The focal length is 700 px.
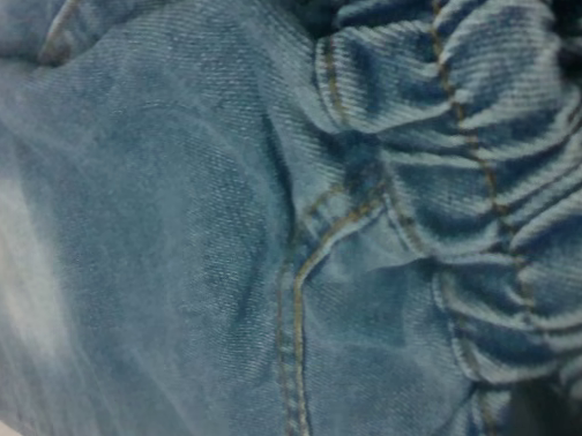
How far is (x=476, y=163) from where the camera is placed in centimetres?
11.8

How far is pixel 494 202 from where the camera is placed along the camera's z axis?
11.8cm

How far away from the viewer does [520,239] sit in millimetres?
116

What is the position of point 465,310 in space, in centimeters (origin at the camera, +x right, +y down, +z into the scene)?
(3.3, 1.7, 13.0)

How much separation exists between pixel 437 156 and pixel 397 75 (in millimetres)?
16

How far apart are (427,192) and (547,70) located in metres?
0.03

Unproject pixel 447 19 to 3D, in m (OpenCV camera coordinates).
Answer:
(0.025, -0.032, 0.114)

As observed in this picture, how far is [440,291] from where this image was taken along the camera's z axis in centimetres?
13.6

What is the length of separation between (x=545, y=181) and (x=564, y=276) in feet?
0.05

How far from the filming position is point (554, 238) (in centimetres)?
11.2

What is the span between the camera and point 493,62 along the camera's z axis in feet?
0.36

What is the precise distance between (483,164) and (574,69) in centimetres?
2.0

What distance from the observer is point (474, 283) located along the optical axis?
12.8cm

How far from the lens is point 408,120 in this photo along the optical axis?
0.12 m

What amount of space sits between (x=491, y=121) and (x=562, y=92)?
11mm

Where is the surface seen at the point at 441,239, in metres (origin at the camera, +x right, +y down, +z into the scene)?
(0.028, 0.004, 0.130)

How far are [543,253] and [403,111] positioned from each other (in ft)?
0.11

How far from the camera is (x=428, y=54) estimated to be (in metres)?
0.12
